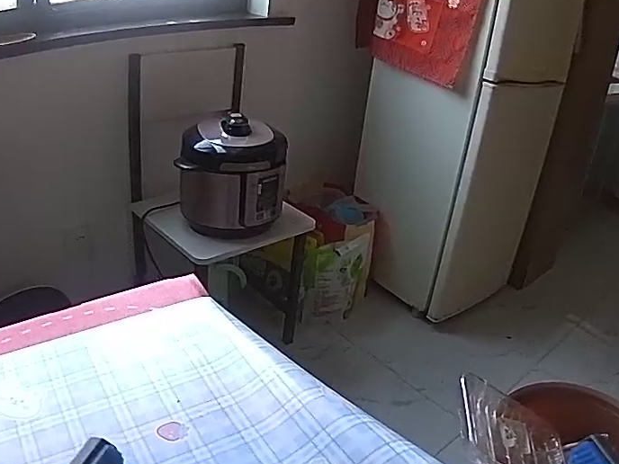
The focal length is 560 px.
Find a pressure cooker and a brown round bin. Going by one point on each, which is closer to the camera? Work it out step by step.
Pressure cooker: at (235, 158), depth ≈ 127.1 cm
Brown round bin: at (574, 410), depth ≈ 67.9 cm
Depths: 67.9 < 127.1
Closer to the camera: brown round bin
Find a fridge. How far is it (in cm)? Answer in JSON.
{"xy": [449, 162], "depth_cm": 165.2}
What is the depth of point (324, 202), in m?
1.973
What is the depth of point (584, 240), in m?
2.735
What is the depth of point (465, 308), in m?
2.022
